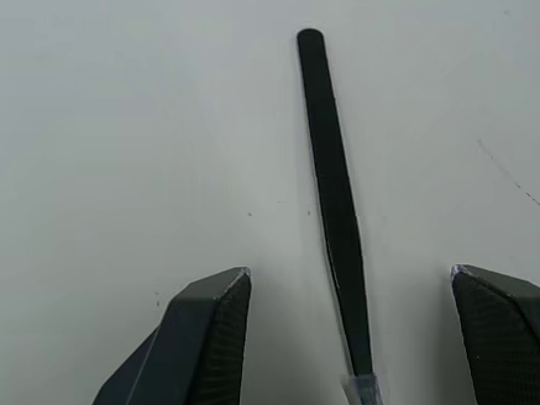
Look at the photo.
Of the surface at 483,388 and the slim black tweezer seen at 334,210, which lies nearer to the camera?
surface at 483,388
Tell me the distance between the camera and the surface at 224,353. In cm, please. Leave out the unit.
7.3
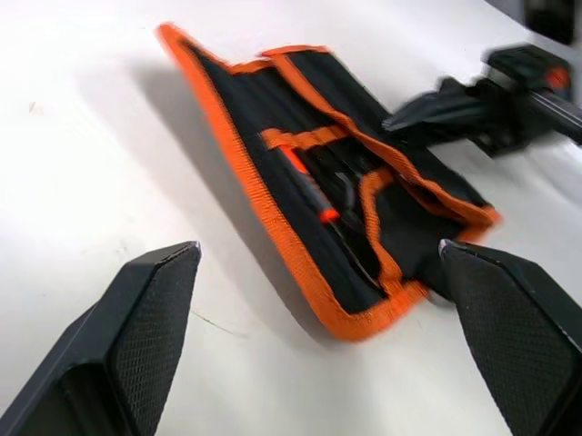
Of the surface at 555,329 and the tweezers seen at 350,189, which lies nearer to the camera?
surface at 555,329
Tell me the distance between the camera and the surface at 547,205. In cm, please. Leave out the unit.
24.8
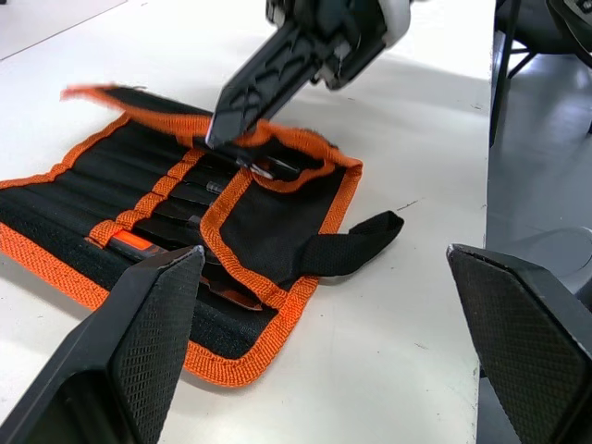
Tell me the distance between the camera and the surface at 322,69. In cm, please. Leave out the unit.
18.4
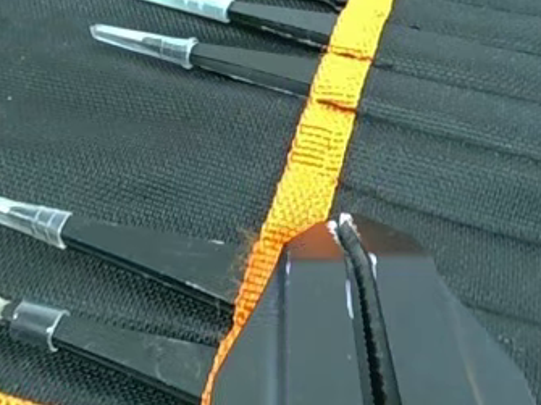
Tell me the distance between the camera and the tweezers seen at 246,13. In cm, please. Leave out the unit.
14.2
